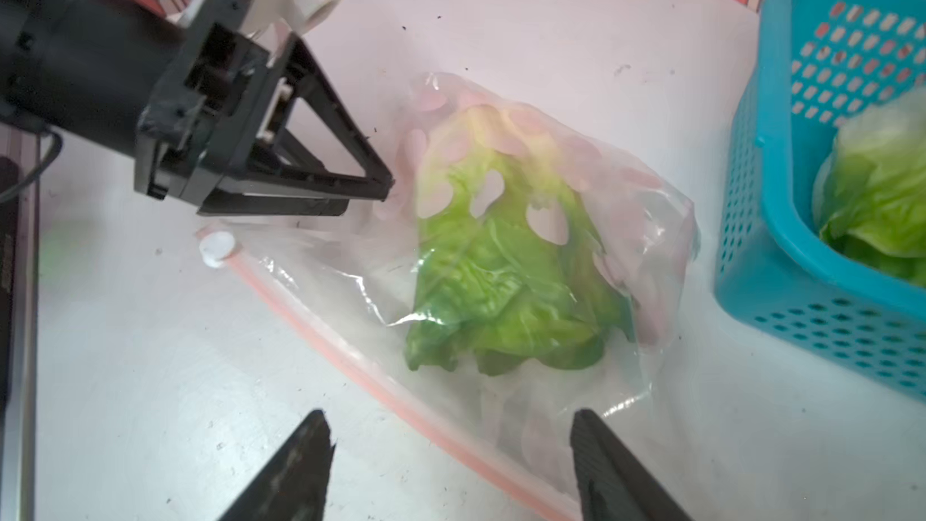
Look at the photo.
**Question:** What planar nudge makes the fingers point straight at the blue basket located at (859, 38)?
**Answer:** Right: 0.311 m, up: 0.072 m

**Question:** How far is it, along the gripper's heading, from the fingertips to the blue basket located at (859, 38)?
**Answer:** 0.254 m

